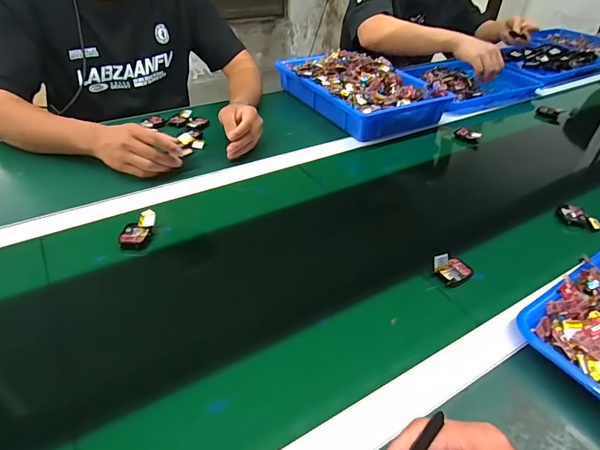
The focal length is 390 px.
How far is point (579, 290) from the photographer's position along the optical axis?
44.7 centimetres

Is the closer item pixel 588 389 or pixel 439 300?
pixel 588 389

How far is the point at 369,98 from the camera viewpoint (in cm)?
81.1

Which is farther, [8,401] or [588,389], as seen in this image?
[8,401]

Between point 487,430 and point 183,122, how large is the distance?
2.394 ft

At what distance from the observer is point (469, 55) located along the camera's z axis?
0.92 m

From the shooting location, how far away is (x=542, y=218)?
2.088ft

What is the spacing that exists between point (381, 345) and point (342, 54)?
752 mm

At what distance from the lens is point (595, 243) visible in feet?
1.92

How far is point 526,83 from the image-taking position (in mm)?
1007

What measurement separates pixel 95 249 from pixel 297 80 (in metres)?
0.59

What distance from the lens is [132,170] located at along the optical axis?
2.061ft

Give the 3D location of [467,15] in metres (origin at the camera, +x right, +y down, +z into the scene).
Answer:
(0.546, -0.683, 1.283)

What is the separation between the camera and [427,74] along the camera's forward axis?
3.258 feet

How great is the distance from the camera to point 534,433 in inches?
13.91

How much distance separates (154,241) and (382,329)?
321 millimetres

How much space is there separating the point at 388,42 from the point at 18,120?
83.1cm

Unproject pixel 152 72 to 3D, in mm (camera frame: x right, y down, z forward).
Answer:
(-328, -339, 876)

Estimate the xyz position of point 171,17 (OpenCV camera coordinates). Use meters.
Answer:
(-0.285, -0.460, 0.869)

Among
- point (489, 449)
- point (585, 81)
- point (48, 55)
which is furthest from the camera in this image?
point (585, 81)

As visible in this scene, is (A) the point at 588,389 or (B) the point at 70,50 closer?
(A) the point at 588,389

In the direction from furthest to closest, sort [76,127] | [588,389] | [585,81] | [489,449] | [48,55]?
[585,81] > [48,55] > [76,127] > [588,389] > [489,449]

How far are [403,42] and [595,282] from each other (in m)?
0.75
